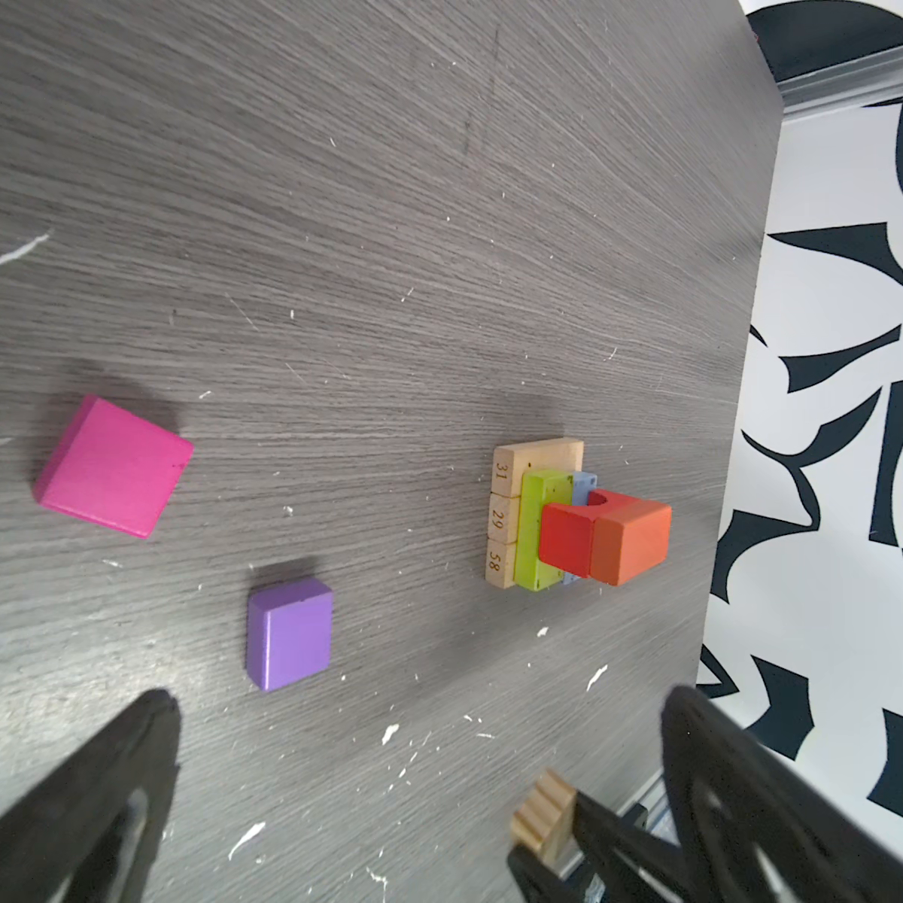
Input: Stretching a string straight from the camera to each, which of the lime green block at pixel column 543, row 484 or the magenta cube at pixel column 107, row 481 needs less string?
Output: the magenta cube
Input: Measuring horizontal pixel position from the image's left edge, is the magenta cube at pixel column 107, row 481 farther from that edge than the purple cube at pixel column 287, row 612?
Output: no
Input: To drag the purple cube at pixel column 287, row 612 away from the magenta cube at pixel column 107, row 481, should I pull it leftward in the picture?
Output: no
Input: Which of the magenta cube at pixel column 107, row 481 or the lime green block at pixel column 543, row 484 could the wrist camera touch with a shorter straight move?
Output: the magenta cube
Input: If the lime green block at pixel column 543, row 484 were removed, would the number of items to the right of the gripper, from the camera's view, go down?
Output: yes
